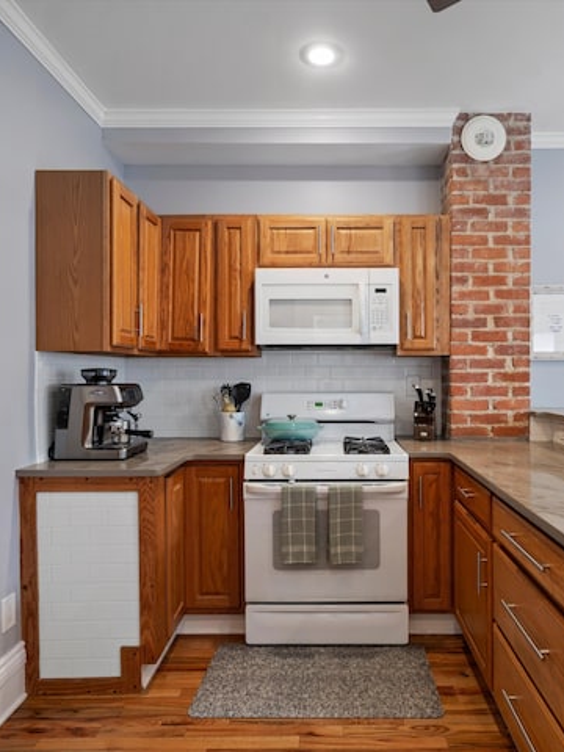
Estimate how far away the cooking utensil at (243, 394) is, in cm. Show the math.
Edges: (241, 381), (241, 411)
True size: about 17.9 cm
Size in the image = 411 - 381 = 30 px
Focal length: about 510 px
Distance from the camera = focal length * true size / size in the image = 510 * 17.9 / 30 = 304.3 cm
